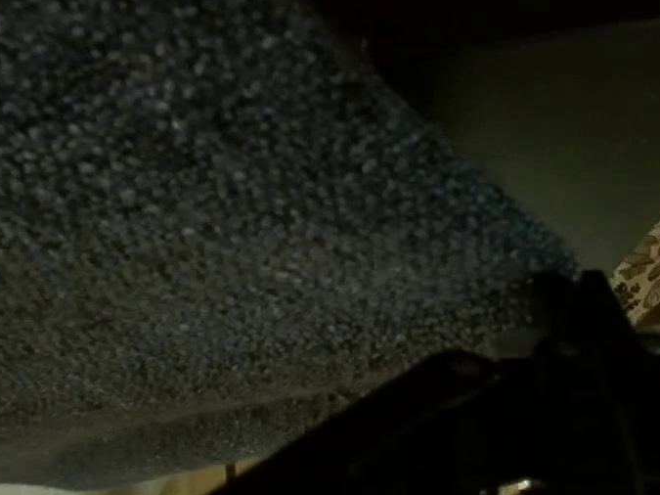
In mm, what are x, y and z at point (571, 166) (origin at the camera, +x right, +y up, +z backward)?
(70, 23, -199)

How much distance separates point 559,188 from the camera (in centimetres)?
21.0

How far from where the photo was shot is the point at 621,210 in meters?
0.234

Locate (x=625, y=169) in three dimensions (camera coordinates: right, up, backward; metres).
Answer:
(0.088, 0.023, -0.204)

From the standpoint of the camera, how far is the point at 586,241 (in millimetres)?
253

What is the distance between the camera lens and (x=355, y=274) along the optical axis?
169 mm

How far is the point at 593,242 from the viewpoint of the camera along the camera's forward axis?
25.5 cm

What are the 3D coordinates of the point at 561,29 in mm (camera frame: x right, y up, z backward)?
(48, 45, -143)

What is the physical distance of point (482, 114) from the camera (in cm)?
16.8

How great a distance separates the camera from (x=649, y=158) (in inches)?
7.81

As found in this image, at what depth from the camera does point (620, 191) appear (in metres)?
0.219

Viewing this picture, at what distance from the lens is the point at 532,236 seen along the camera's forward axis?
0.516 feet
